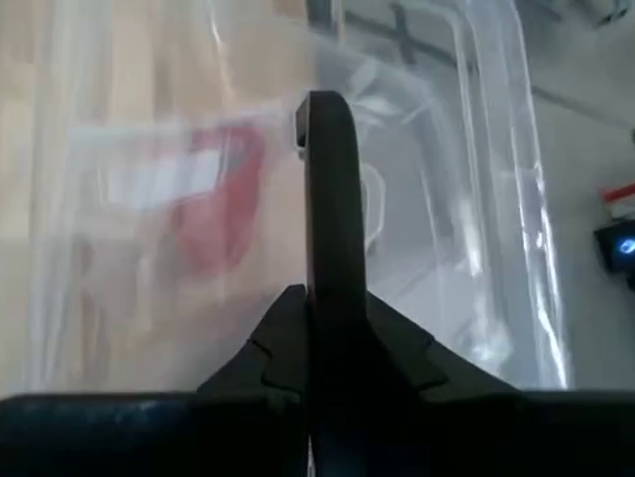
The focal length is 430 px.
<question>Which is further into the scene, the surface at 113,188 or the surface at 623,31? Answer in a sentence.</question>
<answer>The more distant is the surface at 623,31.</answer>
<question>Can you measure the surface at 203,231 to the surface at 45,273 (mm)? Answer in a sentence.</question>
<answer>It comes to 101 millimetres.</answer>
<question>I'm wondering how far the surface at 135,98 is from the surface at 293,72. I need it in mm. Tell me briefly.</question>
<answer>Close to 151 millimetres.</answer>
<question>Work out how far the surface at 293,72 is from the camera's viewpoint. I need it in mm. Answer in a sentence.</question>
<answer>It's 390 millimetres away.</answer>
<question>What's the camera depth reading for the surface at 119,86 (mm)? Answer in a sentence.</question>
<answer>The camera is 294 millimetres from the surface at 119,86.</answer>
